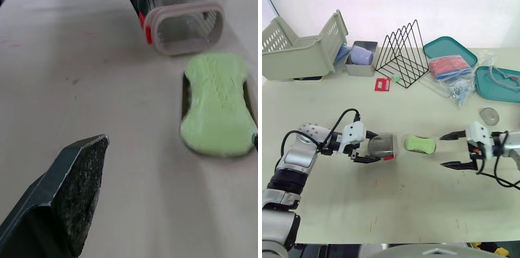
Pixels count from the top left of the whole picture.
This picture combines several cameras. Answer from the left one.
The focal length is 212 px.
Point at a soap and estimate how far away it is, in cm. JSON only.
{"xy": [218, 104], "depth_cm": 15.1}
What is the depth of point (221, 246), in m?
0.118
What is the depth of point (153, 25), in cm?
18.9
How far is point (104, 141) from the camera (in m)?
0.098
